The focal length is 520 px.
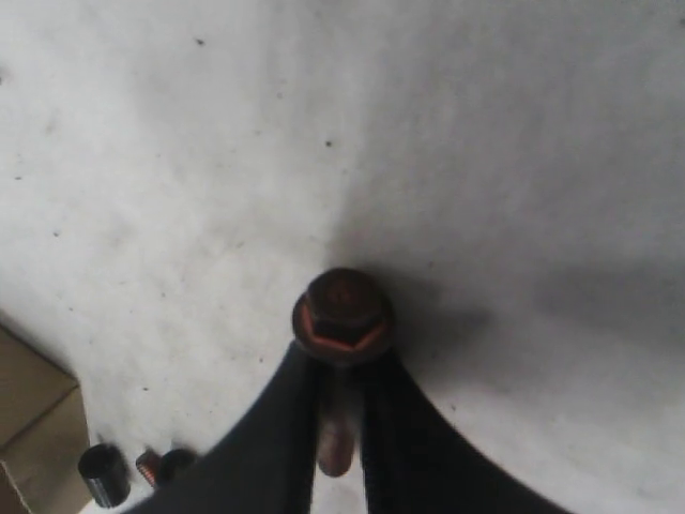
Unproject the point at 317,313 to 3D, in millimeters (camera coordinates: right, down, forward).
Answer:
(-5, 14, 93)

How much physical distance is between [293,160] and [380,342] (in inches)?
1.44

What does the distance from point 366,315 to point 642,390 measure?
0.047 meters

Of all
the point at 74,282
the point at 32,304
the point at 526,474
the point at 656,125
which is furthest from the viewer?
the point at 32,304

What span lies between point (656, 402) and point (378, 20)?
76 millimetres

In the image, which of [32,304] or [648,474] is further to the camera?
[32,304]

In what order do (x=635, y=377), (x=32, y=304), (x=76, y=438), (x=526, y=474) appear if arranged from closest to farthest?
(x=635, y=377)
(x=526, y=474)
(x=32, y=304)
(x=76, y=438)

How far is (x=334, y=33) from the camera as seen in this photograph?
7.8 centimetres

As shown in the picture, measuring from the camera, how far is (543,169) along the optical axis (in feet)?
0.246

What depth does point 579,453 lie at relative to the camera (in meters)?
0.103

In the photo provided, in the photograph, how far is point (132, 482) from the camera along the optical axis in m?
0.255

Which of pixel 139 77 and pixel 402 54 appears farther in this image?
pixel 139 77

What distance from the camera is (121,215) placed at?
131 millimetres

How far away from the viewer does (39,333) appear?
0.203 meters

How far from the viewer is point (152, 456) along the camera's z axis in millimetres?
219

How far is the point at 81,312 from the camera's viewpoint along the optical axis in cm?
17.4

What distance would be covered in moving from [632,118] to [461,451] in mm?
50

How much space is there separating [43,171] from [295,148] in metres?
0.081

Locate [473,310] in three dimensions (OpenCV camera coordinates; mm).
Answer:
(24, 14, 95)

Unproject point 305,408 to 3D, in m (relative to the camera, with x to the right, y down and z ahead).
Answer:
(-0.006, 0.029, 0.087)

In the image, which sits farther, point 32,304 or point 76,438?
point 76,438

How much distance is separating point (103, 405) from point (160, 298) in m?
0.097

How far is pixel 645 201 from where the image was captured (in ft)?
0.233
